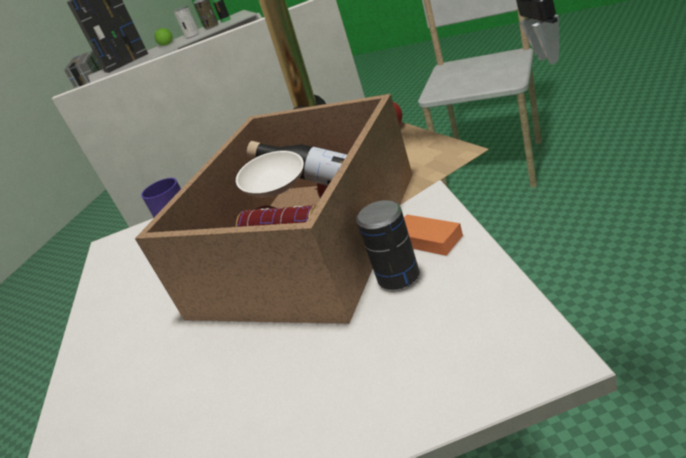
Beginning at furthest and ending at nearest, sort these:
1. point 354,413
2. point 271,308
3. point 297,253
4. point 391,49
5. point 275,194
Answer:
point 391,49 > point 275,194 > point 271,308 > point 297,253 > point 354,413

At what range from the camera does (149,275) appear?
1.110 metres

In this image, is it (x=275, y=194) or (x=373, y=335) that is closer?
(x=373, y=335)

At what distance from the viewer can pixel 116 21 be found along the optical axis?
7.866 ft

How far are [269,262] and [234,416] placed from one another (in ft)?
0.677

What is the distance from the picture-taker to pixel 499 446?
1.538 meters

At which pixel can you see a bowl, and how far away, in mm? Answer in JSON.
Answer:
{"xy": [270, 174], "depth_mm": 1011}

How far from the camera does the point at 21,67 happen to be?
3.447 meters

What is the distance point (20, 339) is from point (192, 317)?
7.201 feet

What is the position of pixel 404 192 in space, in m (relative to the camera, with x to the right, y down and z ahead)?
(0.114, -0.067, 1.075)

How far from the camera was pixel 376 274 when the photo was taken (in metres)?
0.853

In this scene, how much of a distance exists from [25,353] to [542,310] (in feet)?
8.331

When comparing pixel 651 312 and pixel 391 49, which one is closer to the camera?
pixel 651 312

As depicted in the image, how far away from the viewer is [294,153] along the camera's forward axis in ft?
3.265

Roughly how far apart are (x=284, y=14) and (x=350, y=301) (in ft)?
1.861

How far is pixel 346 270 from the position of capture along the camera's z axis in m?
0.829

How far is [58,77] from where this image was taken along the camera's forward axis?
12.052 ft

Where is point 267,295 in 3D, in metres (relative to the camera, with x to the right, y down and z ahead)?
(-0.110, 0.097, 0.848)
